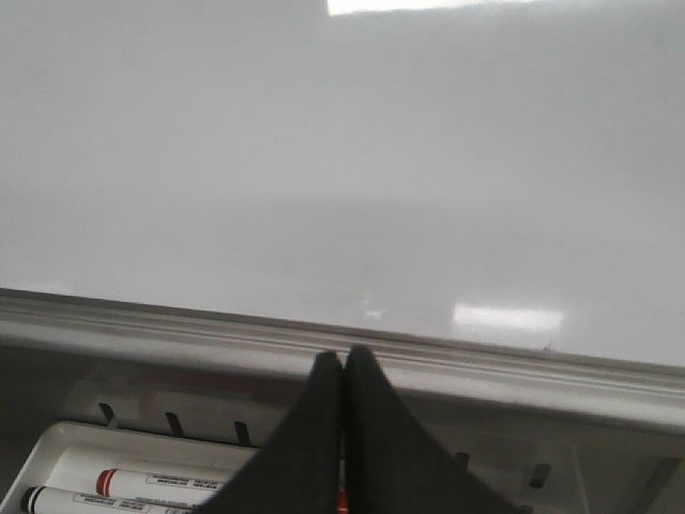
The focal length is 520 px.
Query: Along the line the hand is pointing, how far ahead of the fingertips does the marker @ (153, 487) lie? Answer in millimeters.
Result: 128 millimeters
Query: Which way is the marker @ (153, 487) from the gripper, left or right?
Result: left
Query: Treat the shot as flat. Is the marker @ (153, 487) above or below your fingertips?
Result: below
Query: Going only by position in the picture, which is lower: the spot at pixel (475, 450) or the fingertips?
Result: the spot at pixel (475, 450)
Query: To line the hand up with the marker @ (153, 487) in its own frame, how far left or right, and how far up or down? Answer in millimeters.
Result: 105 millimeters left, then 155 millimeters down
